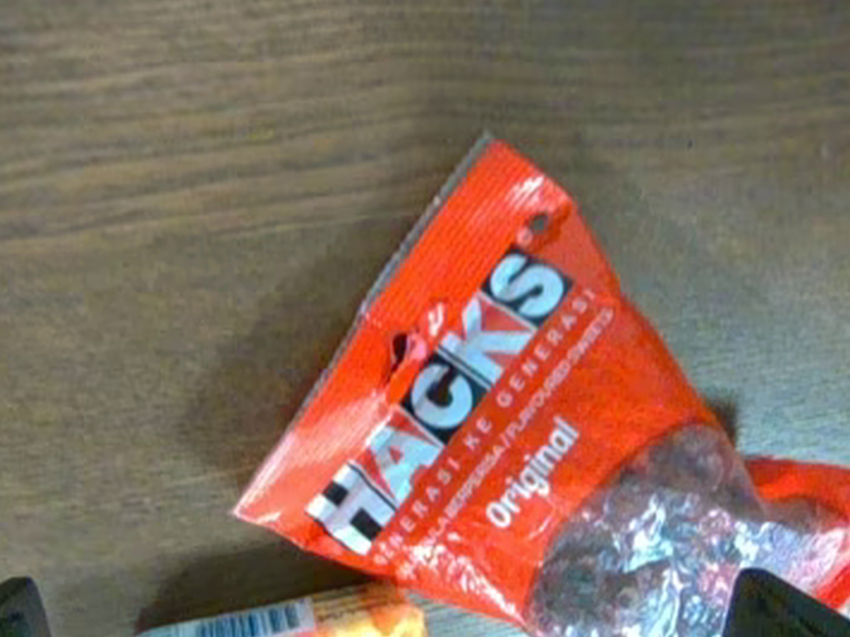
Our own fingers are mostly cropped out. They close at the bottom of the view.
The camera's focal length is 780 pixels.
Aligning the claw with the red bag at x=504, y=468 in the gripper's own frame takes 2.8 cm right and 3.7 cm down.
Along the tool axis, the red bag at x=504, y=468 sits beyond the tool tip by 8.3 cm.
